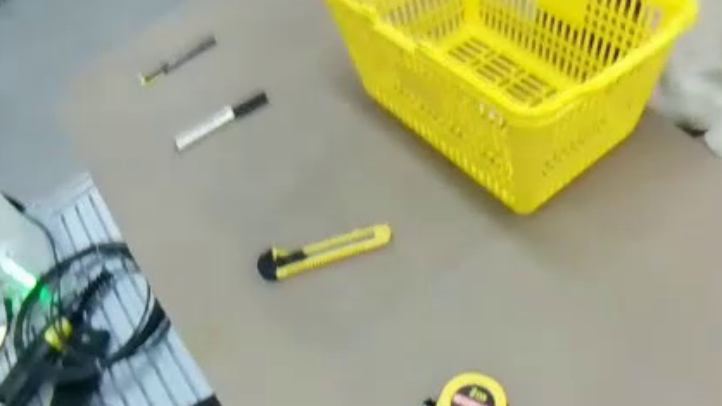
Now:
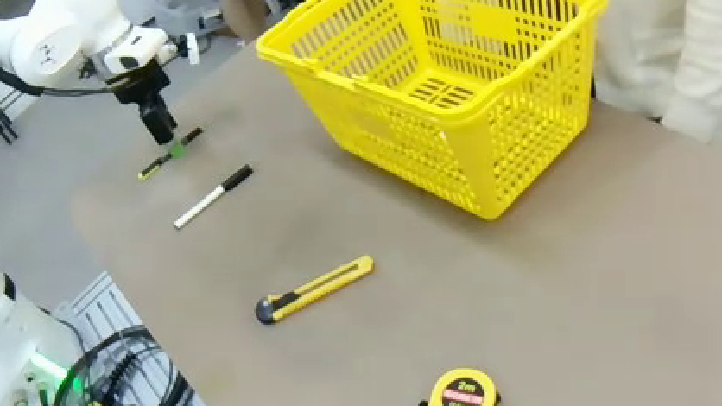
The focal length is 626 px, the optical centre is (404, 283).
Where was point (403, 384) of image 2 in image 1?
[409, 375]
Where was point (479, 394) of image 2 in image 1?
[489, 405]
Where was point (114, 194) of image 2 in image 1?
[111, 96]
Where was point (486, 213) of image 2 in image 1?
[519, 206]
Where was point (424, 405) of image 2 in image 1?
[429, 404]
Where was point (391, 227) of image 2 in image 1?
[414, 197]
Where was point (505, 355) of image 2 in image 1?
[519, 364]
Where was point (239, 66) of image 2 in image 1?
out of view
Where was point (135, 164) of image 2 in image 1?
[138, 67]
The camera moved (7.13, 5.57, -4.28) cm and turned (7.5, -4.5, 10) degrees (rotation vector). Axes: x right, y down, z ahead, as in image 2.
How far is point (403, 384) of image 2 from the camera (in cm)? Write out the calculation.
In image 1: (409, 375)
Lens distortion: small
Corrected for the turn = (409, 375) rotated by (-7.5, 4.5, -10) degrees = (483, 454)
Disparity in x = 483 - 403 = 80 px
Pixels from centre = 483 - 404 = 79 px
Depth = (focal length × move right - pixels from centre × move ahead) / disparity = (626 × 7.13 - 79 × (-4.28)) / 80 = (4463.38 - (-338.12)) / 80 = 4801.5 / 80 = 60.0 cm
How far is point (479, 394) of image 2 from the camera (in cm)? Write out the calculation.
In image 1: (489, 405)
Lens distortion: small
Corrected for the turn = (489, 405) rotated by (-7.5, 4.5, -10) degrees = (572, 473)
Disparity in x = 572 - 479 = 93 px
Pixels from centre = 572 - 404 = 168 px
Depth = (focal length × move right - pixels from centre × move ahead) / disparity = (626 × 7.13 - 168 × (-4.28)) / 93 = (4463.38 - (-719.04)) / 93 = 5182.42 / 93 = 55.7 cm
